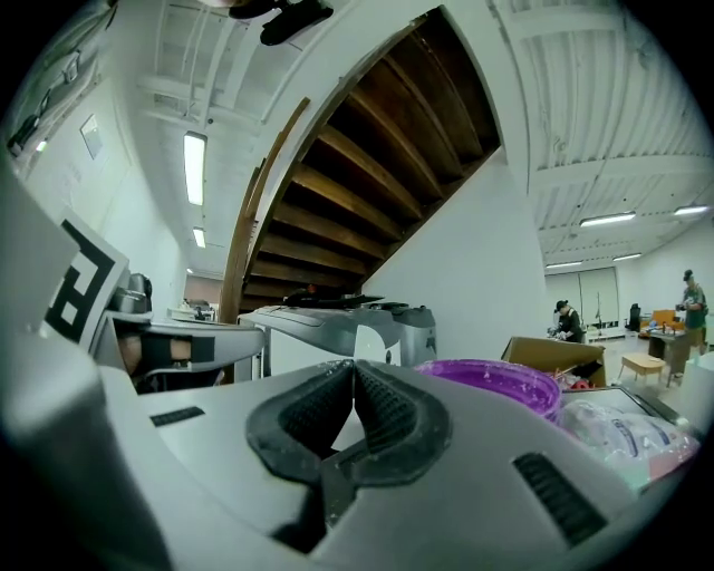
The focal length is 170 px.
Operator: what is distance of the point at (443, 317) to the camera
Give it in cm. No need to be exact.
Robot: 134
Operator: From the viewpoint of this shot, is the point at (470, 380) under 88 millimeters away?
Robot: no
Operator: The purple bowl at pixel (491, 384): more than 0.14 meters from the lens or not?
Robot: yes
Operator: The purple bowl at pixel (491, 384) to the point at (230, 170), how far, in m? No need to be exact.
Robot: 2.60
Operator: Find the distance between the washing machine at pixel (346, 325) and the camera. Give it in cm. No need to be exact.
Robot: 45
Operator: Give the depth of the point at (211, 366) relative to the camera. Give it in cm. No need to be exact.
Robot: 9
